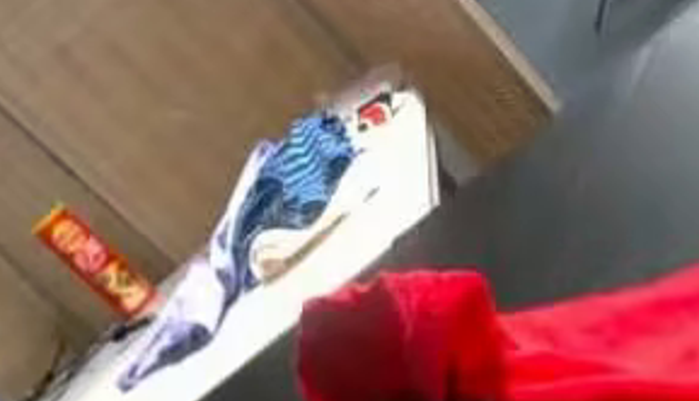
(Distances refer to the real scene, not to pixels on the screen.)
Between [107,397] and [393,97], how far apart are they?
52.2cm

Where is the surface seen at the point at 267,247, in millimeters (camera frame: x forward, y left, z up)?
(843, 85, -50)

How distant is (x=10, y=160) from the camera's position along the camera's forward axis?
151.8 cm

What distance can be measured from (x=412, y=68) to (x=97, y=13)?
54.8 cm

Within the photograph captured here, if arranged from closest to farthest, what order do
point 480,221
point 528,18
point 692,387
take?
point 692,387 < point 480,221 < point 528,18

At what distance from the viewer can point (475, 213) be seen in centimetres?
56.5

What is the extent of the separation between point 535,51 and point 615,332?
142.08 inches

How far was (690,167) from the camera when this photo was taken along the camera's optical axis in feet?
1.311

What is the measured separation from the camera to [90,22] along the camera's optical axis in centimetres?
135.9

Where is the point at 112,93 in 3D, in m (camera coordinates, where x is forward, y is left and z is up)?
(1.396, 0.404, 0.184)

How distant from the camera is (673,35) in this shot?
534 mm

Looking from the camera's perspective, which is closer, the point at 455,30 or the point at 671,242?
the point at 671,242

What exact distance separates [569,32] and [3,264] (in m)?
2.650

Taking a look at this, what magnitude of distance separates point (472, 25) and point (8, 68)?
80.1 cm

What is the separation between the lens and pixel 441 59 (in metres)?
1.114

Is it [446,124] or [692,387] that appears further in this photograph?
[446,124]

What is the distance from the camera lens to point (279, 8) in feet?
4.632

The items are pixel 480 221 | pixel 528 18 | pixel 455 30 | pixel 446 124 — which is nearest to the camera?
pixel 480 221

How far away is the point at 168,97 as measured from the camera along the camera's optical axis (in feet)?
4.632

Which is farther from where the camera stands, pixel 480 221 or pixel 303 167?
pixel 303 167

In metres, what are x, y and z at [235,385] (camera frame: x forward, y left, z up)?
(0.672, 0.094, -0.155)

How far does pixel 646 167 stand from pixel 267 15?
3.507 feet

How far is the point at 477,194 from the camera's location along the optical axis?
0.587m
